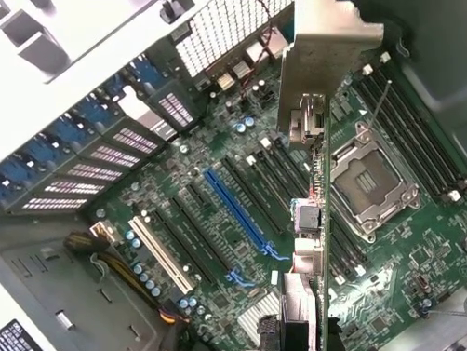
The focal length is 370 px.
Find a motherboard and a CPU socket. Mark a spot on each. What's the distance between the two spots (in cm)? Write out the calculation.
Motherboard: at (199, 222), depth ≈ 35.1 cm
CPU socket: at (370, 190), depth ≈ 35.4 cm
Gap in the image plane ≈ 16.8 cm
Depth gap = 35.4 − 35.1 = 0.3 cm
Total distance = √(gap in the image plane² + depth gap²) = √(16.8² + 0.3²) = 16.8 cm
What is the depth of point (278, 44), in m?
0.316
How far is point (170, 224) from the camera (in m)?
0.345
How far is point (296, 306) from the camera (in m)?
0.128
